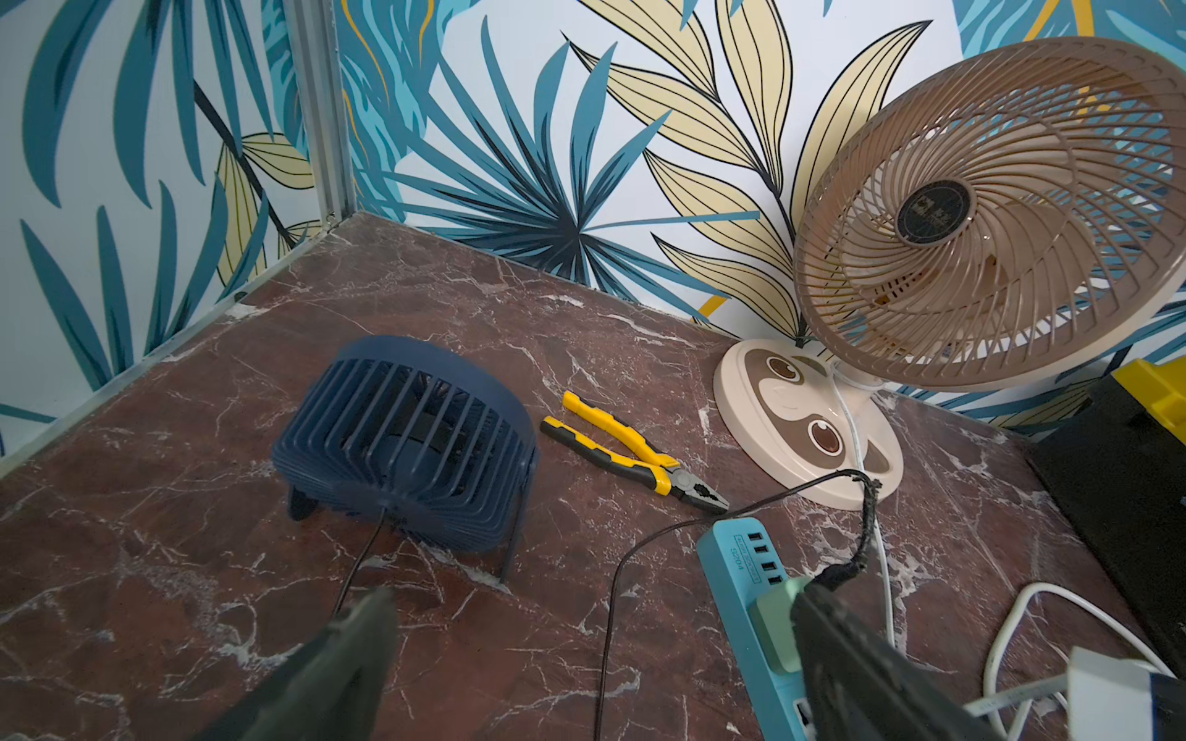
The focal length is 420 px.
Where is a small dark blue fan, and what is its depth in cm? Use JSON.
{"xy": [409, 436], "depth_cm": 20.4}
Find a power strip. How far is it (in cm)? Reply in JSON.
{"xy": [739, 557], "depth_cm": 31.3}
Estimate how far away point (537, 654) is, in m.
0.26
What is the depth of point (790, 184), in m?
0.48
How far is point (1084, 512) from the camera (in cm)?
48.2
